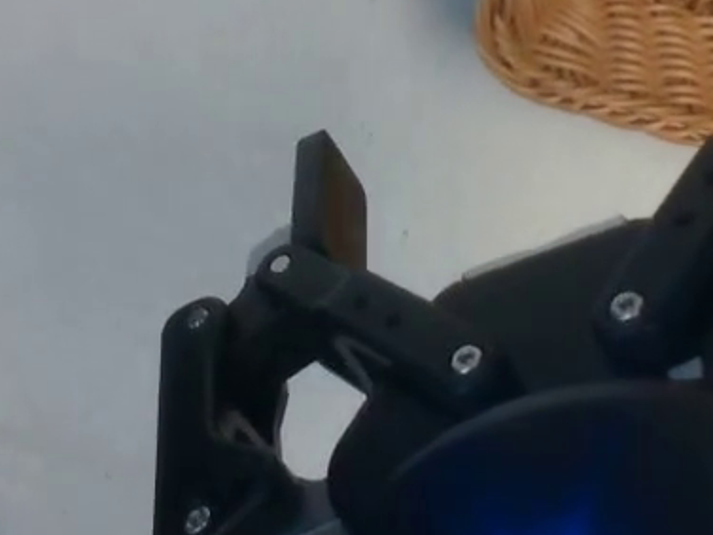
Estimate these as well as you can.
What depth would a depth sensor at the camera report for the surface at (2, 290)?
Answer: The camera is 60.6 centimeters from the surface at (2, 290).
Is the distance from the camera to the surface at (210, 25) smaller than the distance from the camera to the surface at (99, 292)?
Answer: yes
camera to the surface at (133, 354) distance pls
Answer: Close to 63.3 centimeters.
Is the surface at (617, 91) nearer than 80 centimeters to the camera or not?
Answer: yes
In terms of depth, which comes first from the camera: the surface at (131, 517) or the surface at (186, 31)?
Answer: The surface at (186, 31).
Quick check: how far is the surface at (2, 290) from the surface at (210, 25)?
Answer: Best guess: 20.6 centimeters.
